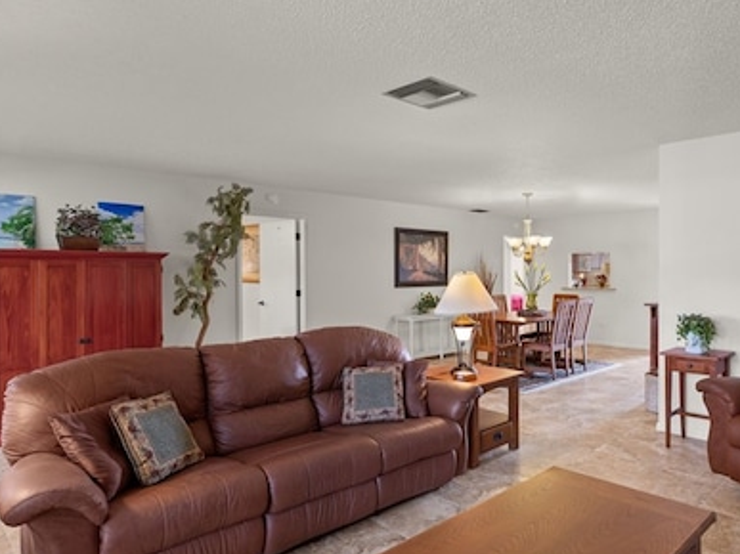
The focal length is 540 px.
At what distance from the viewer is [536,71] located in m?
2.70

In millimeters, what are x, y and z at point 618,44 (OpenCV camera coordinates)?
(1132, -1057, 2328)

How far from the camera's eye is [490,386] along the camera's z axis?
3573 mm

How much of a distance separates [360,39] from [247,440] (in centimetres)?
204

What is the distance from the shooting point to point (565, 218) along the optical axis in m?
9.38

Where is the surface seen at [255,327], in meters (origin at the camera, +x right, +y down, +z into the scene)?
(-1.41, 0.66, 7.37)

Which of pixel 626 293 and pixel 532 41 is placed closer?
pixel 532 41

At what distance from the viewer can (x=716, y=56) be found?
239 cm

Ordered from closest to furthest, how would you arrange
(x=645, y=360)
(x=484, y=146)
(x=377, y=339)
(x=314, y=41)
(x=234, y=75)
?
(x=314, y=41) < (x=234, y=75) < (x=377, y=339) < (x=484, y=146) < (x=645, y=360)

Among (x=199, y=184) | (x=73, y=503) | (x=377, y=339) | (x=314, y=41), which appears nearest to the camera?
(x=73, y=503)

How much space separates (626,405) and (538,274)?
194 inches

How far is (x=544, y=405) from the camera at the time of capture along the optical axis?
5.03 metres

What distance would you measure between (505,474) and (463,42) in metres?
2.56

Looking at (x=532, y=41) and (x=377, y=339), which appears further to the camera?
(x=377, y=339)

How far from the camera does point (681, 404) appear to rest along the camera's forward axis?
3909 mm

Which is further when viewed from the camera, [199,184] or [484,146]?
[199,184]

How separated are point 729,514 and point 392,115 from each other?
307 cm

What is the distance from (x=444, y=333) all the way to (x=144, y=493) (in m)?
6.34

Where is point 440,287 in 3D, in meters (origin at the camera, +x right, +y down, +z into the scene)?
(1.14, 0.17, 8.37)

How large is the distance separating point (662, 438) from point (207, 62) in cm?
396

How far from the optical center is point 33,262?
15.3 ft

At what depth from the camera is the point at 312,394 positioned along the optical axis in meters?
3.33

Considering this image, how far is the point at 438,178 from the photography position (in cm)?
580
